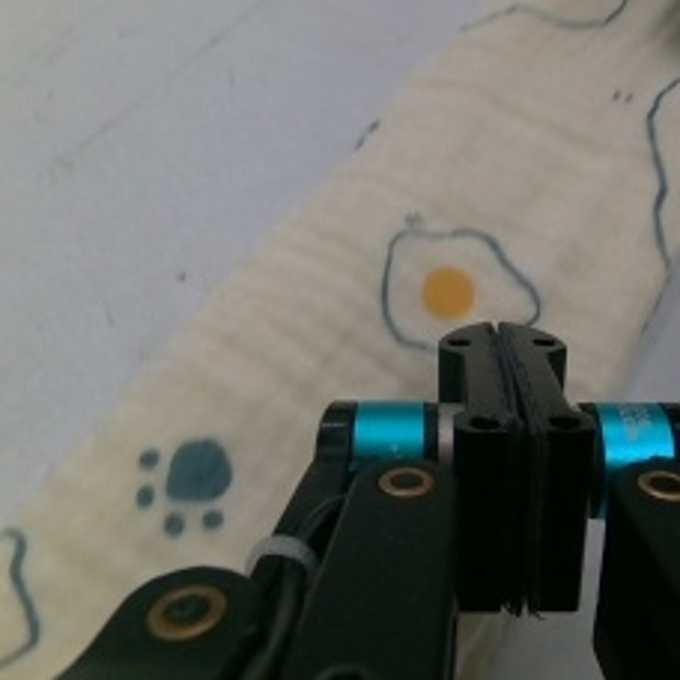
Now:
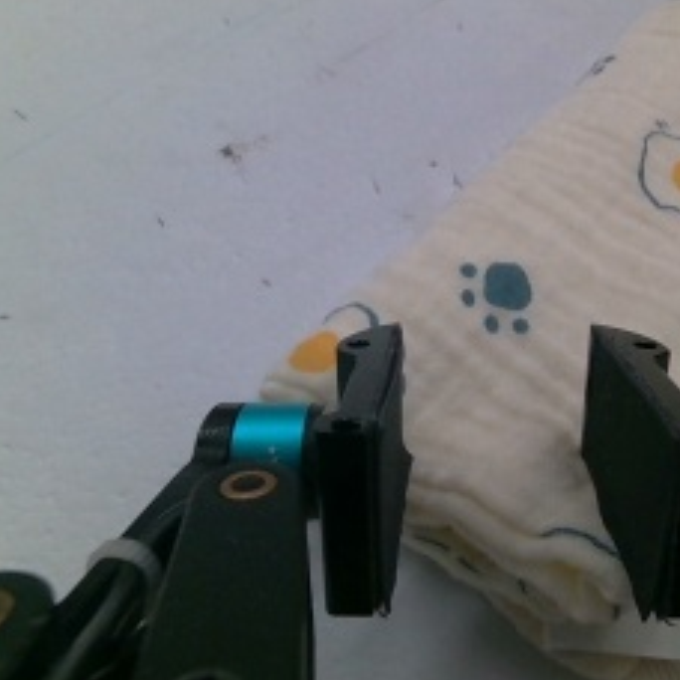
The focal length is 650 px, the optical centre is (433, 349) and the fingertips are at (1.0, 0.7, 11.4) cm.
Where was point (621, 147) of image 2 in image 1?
[361, 259]
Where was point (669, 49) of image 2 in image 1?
[437, 107]
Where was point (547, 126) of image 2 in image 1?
[280, 235]
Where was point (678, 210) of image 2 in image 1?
[425, 347]
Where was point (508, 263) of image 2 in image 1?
[202, 441]
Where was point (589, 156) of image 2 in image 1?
[321, 276]
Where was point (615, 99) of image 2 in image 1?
[362, 190]
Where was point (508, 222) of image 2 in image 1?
[210, 382]
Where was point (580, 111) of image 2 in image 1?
[319, 210]
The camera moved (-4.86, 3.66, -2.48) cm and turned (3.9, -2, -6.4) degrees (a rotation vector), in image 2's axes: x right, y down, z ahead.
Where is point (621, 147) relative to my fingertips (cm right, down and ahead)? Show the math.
Same point in image 1: (361, 259)
Lens distortion: small
With the camera's turn undone = (361, 259) rotated by (-3.9, 2, 6.4) degrees = (392, 298)
Disparity in x = 392 - 621 = -229 px
Pixels from centre = 392 - 433 = -41 px
Depth = (focal length * move right - pixels from centre * move ahead) / disparity = (650 * (-4.86) - (-41) * (-2.48)) / (-229) = (-3159 - 101.68) / (-229) = -3260.68 / (-229) = 14.2 cm
Right of the camera = (x - centre x) * depth / focal length = (621 - 433) * 14.2 / 650 = 4.1 cm
Down from the camera = (y - centre y) * depth / focal length = (147 - 349) * 14.2 / 650 = -4.4 cm
From the fingertips = (right, down, depth) - fingertips = (4.1, -4.4, 14.2) - (1.0, 0.7, 11.4) = (3.1, -5.1, 2.8) cm
Would the fingertips close on that exact spot? no
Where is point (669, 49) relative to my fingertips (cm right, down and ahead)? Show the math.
Same point in image 1: (437, 107)
Lens distortion: small
With the camera's turn undone = (437, 107) rotated by (-3.9, 2, 6.4) degrees = (483, 159)
Disparity in x = 483 - 669 = -186 px
Pixels from centre = 483 - 433 = 50 px
Depth = (focal length * move right - pixels from centre * move ahead) / disparity = (650 * (-4.86) - 50 * (-2.48)) / (-186) = (-3159 - (-124)) / (-186) = -3035 / (-186) = 16.3 cm
Right of the camera = (x - centre x) * depth / focal length = (669 - 433) * 16.3 / 650 = 5.9 cm
Down from the camera = (y - centre y) * depth / focal length = (49 - 349) * 16.3 / 650 = -7.5 cm
From the fingertips = (right, down, depth) - fingertips = (5.9, -7.5, 16.3) - (1.0, 0.7, 11.4) = (4.9, -8.2, 4.9) cm
Would the fingertips close on that exact spot? no
